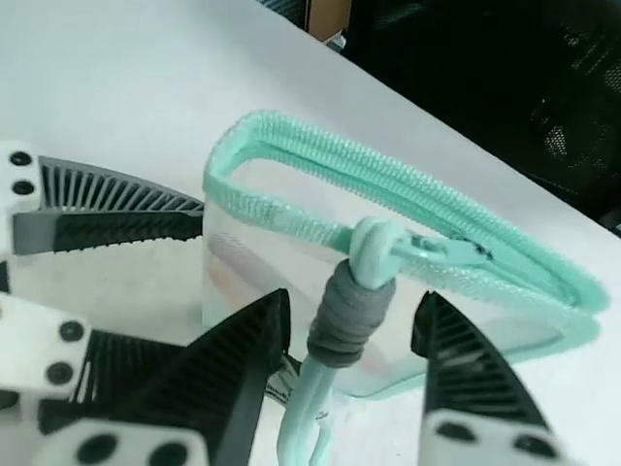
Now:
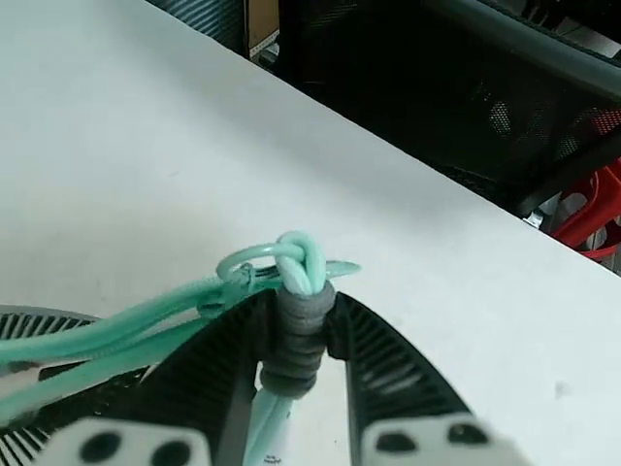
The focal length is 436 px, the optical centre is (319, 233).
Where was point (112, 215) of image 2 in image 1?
[179, 180]
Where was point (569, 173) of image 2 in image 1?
out of view
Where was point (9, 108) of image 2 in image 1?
[86, 64]
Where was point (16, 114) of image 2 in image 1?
[93, 70]
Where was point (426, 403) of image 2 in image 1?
on the gripper
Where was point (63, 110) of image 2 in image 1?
[140, 72]
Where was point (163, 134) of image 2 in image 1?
[237, 106]
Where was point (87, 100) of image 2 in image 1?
[165, 65]
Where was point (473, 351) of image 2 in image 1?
[562, 376]
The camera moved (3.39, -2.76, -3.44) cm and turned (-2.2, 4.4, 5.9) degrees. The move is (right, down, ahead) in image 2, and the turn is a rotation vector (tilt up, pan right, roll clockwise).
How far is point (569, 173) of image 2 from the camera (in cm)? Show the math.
In image 1: out of view, so can't triangulate
Estimated depth ≈ 50.5 cm
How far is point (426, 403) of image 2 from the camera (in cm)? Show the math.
In image 1: it moves with the camera, so can't triangulate
Estimated depth ≈ 8.8 cm
